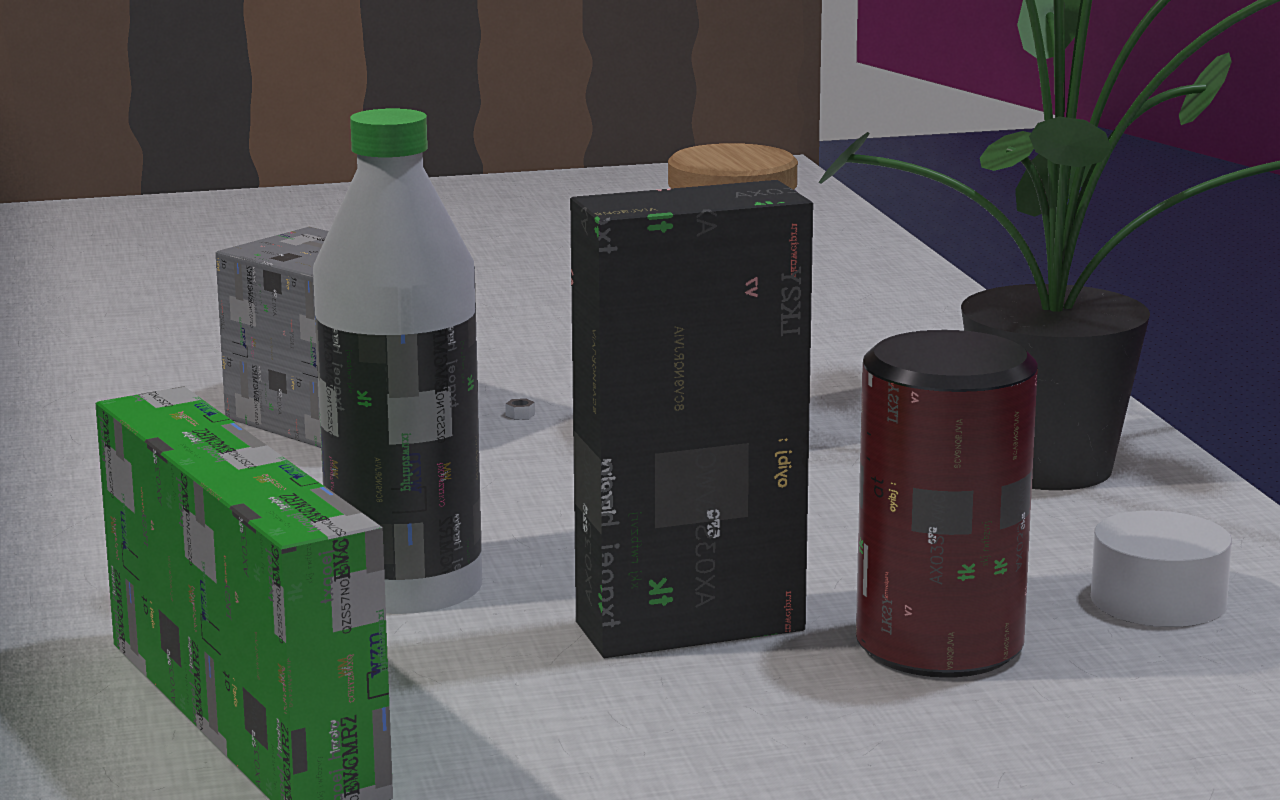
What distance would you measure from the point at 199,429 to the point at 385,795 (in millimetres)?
160

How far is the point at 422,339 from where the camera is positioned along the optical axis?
1.00 meters

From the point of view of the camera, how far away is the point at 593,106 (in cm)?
176.6

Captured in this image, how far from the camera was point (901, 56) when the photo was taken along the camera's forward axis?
21.735ft

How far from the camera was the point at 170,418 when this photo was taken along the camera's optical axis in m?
0.95

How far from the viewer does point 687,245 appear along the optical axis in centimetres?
95.1

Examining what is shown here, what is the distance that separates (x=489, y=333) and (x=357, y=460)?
392 mm

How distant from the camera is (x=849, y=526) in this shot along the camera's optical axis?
112.6 cm

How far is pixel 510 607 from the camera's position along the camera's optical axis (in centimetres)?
104.2

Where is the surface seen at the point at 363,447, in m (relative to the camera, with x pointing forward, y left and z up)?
(1.015, 0.111, -0.019)

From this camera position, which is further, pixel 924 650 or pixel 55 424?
pixel 55 424

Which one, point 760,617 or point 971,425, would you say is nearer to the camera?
point 971,425

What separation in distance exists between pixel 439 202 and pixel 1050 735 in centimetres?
31.7

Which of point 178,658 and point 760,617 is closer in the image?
point 178,658

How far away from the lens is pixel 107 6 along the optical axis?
1666 mm

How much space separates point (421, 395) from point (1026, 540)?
244 mm

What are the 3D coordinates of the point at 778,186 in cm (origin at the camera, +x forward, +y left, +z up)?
(98.3, -5.4, 8.3)

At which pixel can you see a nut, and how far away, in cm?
(520,409), 126.4 cm
